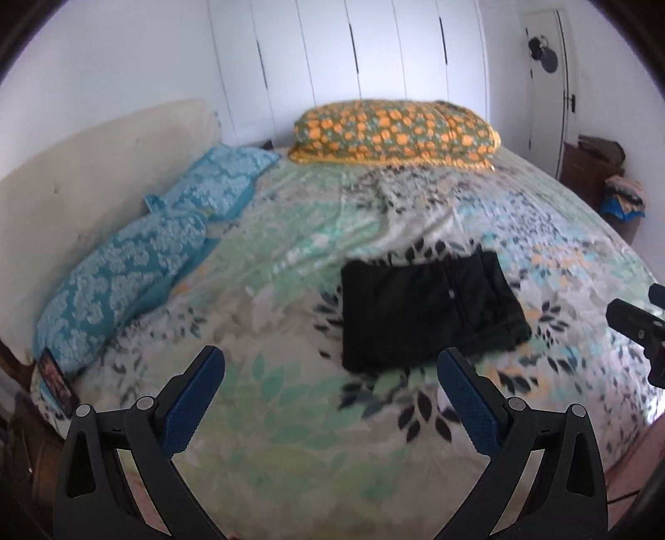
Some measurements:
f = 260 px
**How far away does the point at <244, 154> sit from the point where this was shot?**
About 108.5 cm.

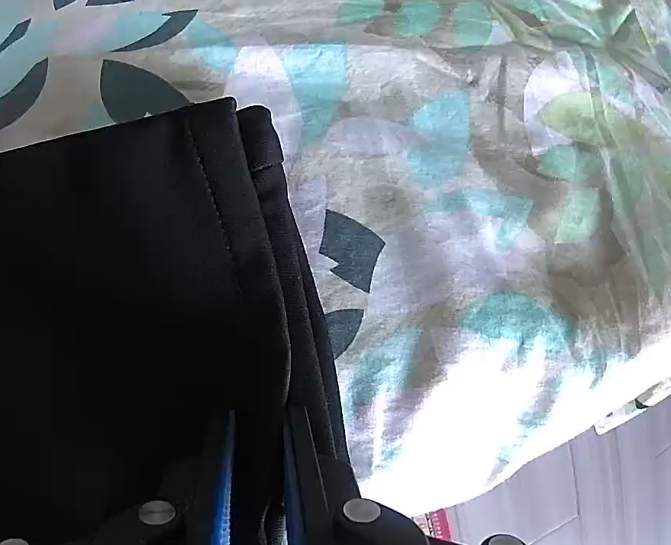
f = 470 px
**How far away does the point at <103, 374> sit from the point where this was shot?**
About 11.4 cm.

